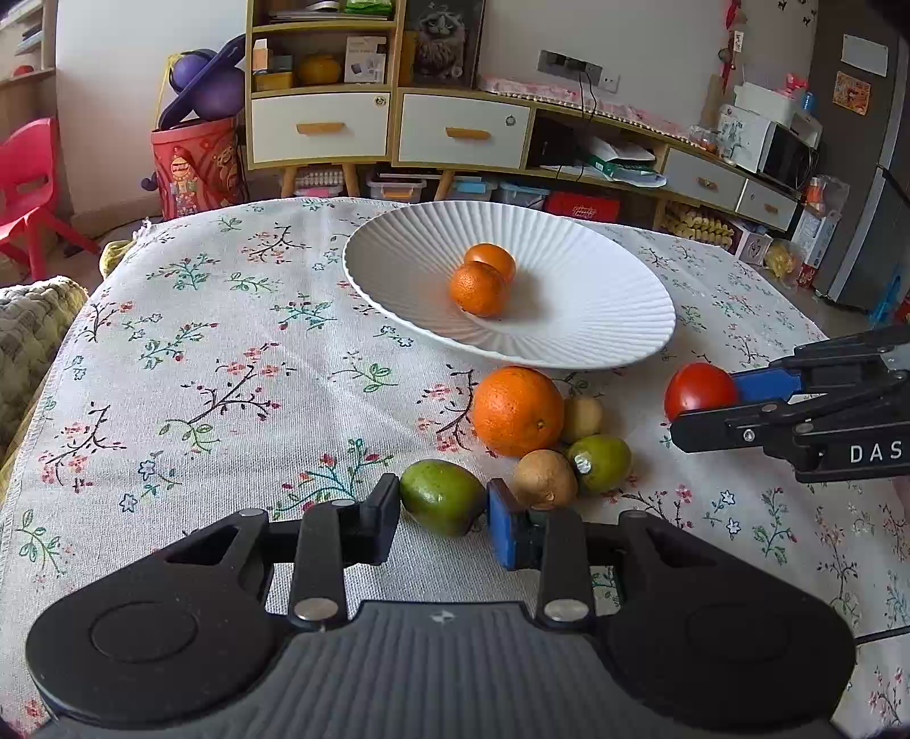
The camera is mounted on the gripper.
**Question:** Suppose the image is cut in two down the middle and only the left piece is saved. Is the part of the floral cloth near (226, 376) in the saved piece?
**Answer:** Yes.

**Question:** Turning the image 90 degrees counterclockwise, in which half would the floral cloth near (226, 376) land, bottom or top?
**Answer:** Bottom.

